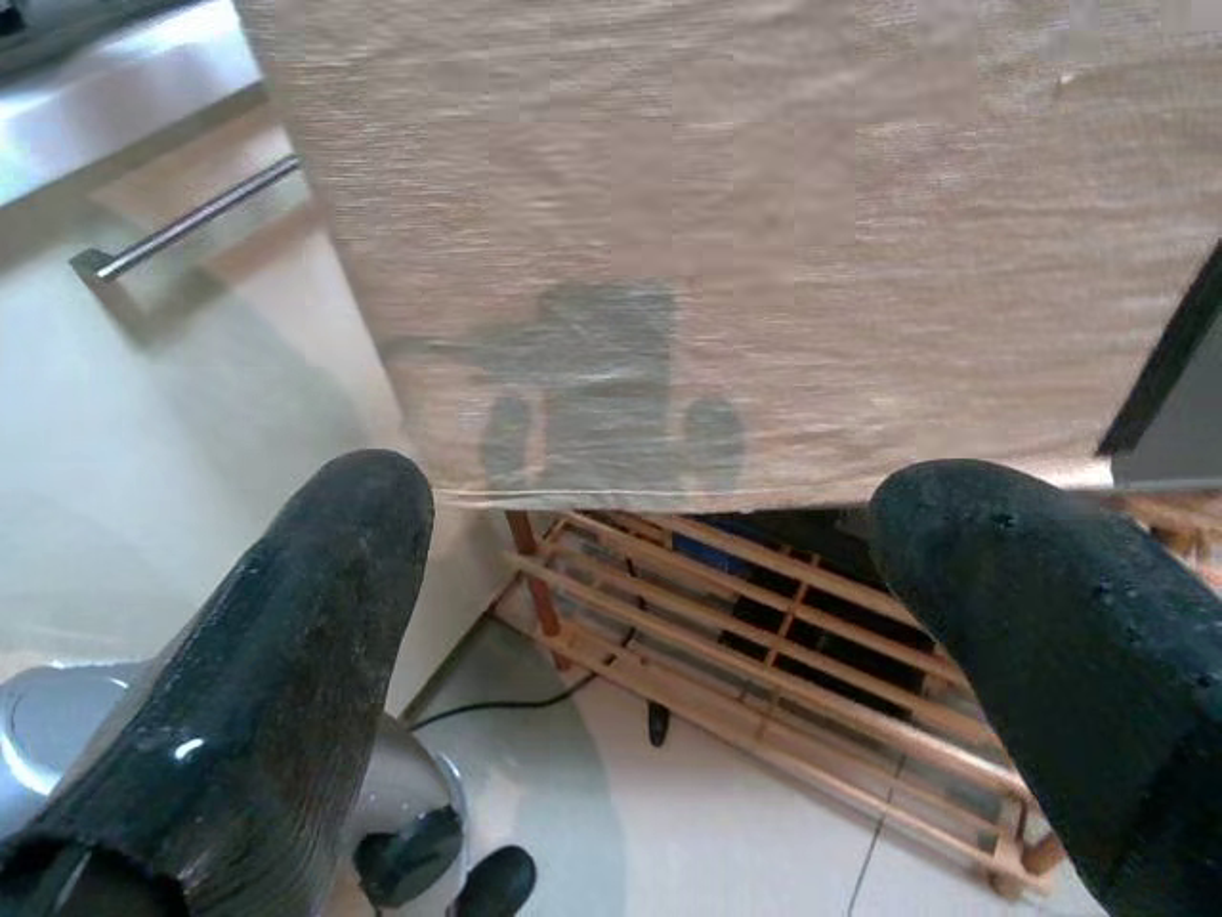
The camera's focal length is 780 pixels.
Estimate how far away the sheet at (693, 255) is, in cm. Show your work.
Real span ≈ 30.0 cm
Edge pixels: (340, 255), (1209, 255)
Span in the image = 1209 − 340 = 869 px
Distance = focal length × real span / span in the image = 780 × 30.0 / 869 = 26.9 cm
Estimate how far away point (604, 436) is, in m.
0.342
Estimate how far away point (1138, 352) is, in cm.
28.0
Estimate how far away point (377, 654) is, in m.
0.082
